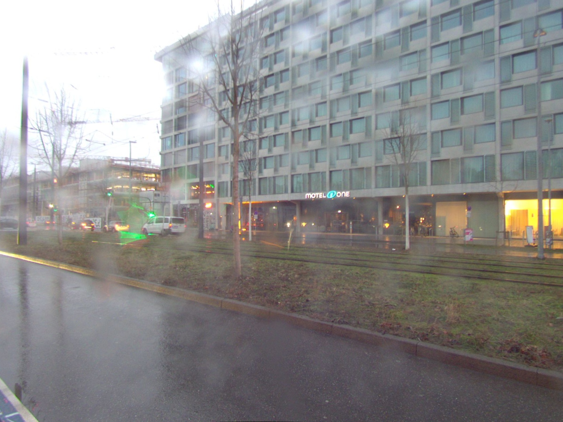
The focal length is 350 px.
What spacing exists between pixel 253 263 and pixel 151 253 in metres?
5.96

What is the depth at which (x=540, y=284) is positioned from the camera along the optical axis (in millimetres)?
7328

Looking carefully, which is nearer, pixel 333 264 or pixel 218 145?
pixel 333 264

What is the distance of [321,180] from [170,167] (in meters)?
35.1

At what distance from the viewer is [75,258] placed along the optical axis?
11414 mm

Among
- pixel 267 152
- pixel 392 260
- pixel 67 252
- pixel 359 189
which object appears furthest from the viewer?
pixel 267 152

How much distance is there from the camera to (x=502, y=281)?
7611 millimetres

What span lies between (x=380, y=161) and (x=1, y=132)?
3335cm

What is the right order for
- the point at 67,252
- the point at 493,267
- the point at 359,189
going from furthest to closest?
the point at 359,189 > the point at 67,252 > the point at 493,267

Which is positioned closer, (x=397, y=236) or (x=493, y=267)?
(x=493, y=267)

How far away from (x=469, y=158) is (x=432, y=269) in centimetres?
2214

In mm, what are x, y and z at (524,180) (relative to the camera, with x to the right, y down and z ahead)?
(20543, -2537, 30959)

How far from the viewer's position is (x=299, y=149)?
4554 cm

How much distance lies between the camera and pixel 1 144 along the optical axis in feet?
66.1

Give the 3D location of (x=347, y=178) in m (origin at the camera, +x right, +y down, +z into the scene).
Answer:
(7.65, -3.67, 41.20)

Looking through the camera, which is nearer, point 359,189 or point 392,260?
point 392,260

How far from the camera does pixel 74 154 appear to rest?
46.4ft

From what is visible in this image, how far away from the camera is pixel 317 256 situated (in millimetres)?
12795

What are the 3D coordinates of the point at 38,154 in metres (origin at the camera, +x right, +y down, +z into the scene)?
(-9.21, -2.07, 12.78)

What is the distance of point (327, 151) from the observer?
42830 mm

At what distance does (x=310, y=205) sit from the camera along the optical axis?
4695cm

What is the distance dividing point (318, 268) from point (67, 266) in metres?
6.92

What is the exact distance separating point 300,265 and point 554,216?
3167cm
